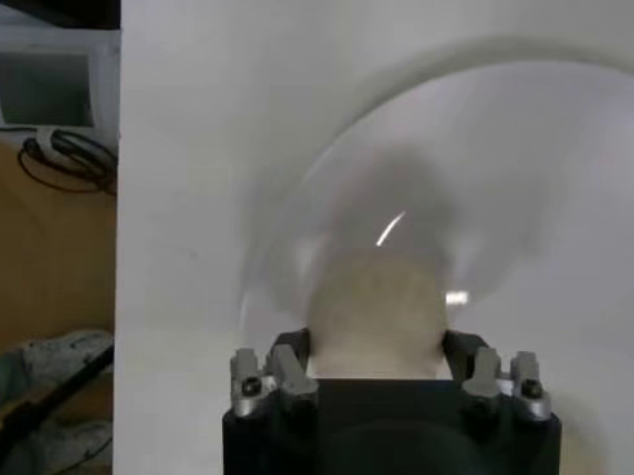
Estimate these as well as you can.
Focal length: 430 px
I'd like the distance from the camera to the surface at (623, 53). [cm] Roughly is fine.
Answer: 23cm
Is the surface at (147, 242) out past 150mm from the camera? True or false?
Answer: True
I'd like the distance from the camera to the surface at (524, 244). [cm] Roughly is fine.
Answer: 24cm
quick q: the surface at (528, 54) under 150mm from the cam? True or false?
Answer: False
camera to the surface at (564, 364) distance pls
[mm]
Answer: 241mm
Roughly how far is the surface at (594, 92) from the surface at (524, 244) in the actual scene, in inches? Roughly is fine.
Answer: 3in
